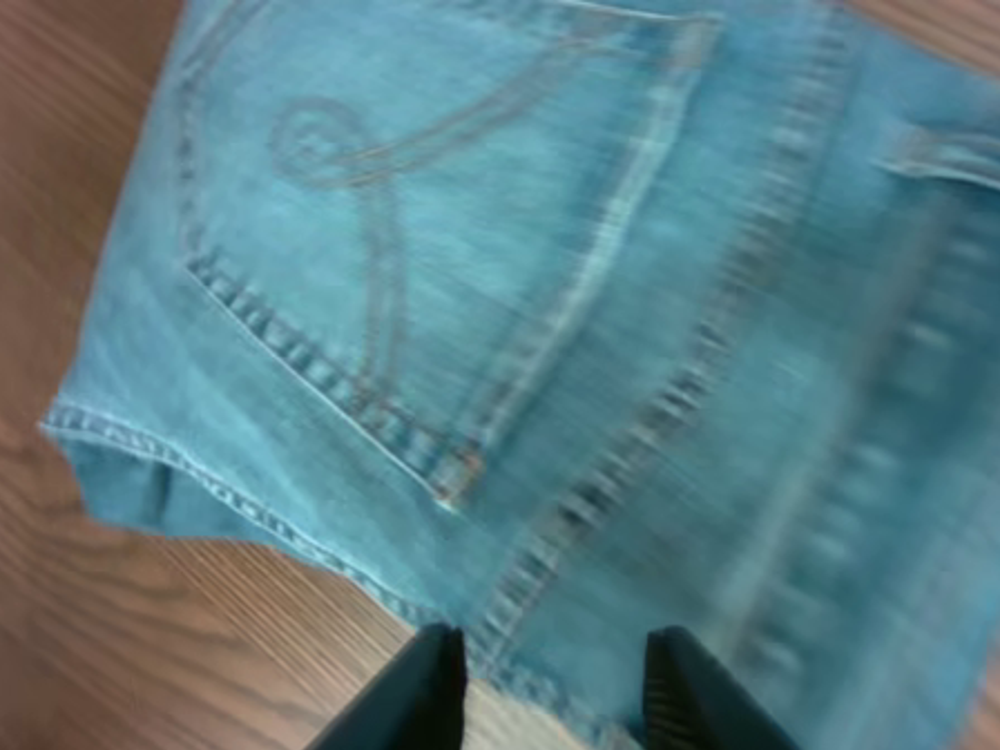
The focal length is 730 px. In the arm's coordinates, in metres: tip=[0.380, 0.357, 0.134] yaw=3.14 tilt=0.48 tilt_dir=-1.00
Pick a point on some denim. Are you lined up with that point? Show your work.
Denim: pixel (639, 315)
Spot straight below the gripper: (654, 526)
Error right in the image ≈ -0.005 m
Error up in the image ≈ 0.054 m
Image right, in the arm's axes = (cos(yaw), sin(yaw)) = (cos(3.14), sin(3.14)) = (-1.000, 0.002)
Image up, in the arm's axes = (-sin(yaw), cos(yaw)) = (-0.002, -1.000)
Move = error right * image right + error up * image up = -0.005 * (-1.000, 0.002) + 0.054 * (-0.002, -1.000) = (0.005, -0.054) m
Target = tip + move = (0.380, 0.357) + (0.005, -0.054) = (0.385, 0.303) m
Length of the move = sqrt(0.005^2 + (-0.054)^2) = 0.054 m
Lined up (within 0.02 m)? 0.054 >= 0.02, so no
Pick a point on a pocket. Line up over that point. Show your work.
Pocket: pixel (427, 137)
Spot straight below the gripper: (654, 526)
Error right in the image ≈ -0.066 m
Error up in the image ≈ 0.106 m
Image right, in the arm's axes = (cos(yaw), sin(yaw)) = (cos(3.14), sin(3.14)) = (-1.000, 0.002)
Image up, in the arm's axes = (-sin(yaw), cos(yaw)) = (-0.002, -1.000)
Move = error right * image right + error up * image up = -0.066 * (-1.000, 0.002) + 0.106 * (-0.002, -1.000) = (0.066, -0.106) m
Target = tip + move = (0.380, 0.357) + (0.066, -0.106) = (0.446, 0.251) m
Length of the move = sqrt(0.066^2 + (-0.106)^2) = 0.125 m
Lined up to begin with (within 0.02 m)? 0.125 >= 0.02, so no
